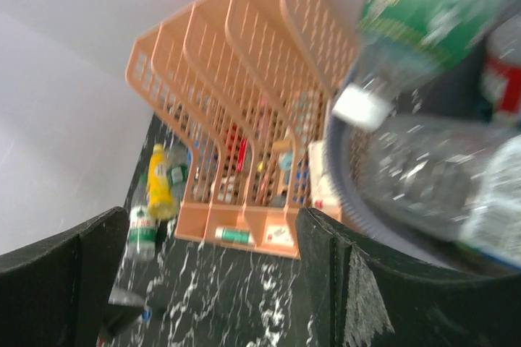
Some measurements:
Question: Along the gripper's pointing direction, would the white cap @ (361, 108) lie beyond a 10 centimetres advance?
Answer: no

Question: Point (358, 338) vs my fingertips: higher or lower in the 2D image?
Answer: lower

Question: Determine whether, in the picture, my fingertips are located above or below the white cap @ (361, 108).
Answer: below

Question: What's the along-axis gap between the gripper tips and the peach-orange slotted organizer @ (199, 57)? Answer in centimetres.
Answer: 34.0 centimetres

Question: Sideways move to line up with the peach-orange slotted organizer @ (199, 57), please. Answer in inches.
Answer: 1.1 inches to the left

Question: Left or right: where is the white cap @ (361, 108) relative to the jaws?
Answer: right

